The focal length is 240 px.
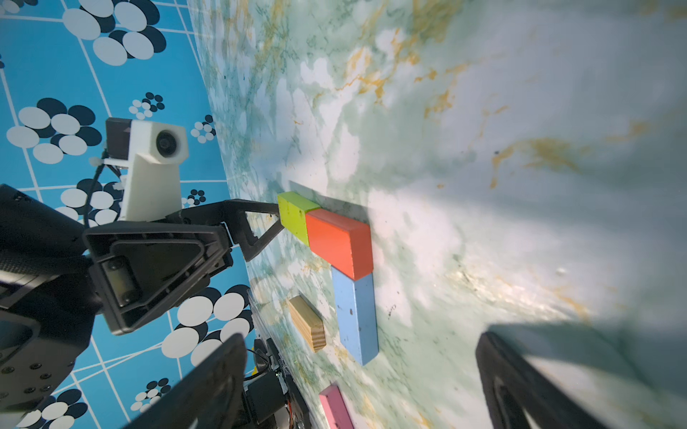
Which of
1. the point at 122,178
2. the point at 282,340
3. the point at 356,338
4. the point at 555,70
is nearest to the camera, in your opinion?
the point at 555,70

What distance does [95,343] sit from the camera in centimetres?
51.7

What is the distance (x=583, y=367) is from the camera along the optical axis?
0.231ft

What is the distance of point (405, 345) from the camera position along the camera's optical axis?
0.136 metres

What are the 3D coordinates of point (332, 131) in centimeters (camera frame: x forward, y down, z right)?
(15.0, -4.6, -1.5)

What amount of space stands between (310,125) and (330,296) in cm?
13.0

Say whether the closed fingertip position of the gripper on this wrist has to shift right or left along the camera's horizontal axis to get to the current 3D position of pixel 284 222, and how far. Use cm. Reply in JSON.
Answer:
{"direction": "left", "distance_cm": 6.4}

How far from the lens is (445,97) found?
0.287ft

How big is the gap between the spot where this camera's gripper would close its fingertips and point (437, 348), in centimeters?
4.5

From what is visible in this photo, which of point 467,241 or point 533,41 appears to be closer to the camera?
point 533,41

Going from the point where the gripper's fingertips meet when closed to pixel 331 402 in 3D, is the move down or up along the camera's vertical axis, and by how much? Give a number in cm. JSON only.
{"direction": "down", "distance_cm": 11.7}

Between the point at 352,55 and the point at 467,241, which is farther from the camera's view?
the point at 352,55

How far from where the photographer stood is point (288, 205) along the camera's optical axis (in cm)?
19.7

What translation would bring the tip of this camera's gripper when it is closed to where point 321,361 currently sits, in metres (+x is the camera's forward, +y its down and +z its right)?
(0.158, 0.099, -0.038)

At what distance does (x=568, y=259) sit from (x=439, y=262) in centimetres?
4.4

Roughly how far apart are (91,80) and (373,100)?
64.0cm

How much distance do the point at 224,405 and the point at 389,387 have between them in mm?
112

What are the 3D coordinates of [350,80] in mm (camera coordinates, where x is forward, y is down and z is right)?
(127, -64, -3)

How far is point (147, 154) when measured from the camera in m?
0.190

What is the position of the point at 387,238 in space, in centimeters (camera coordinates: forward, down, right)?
(12.9, 1.4, 1.7)

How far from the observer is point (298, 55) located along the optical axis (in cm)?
16.5

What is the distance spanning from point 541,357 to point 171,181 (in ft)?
0.921

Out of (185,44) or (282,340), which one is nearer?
(282,340)

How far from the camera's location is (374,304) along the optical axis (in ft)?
0.496

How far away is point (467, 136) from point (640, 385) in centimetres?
7.8

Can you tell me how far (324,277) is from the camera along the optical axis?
20.5 cm

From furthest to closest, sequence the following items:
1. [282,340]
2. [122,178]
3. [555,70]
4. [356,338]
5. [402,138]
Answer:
[122,178], [282,340], [356,338], [402,138], [555,70]
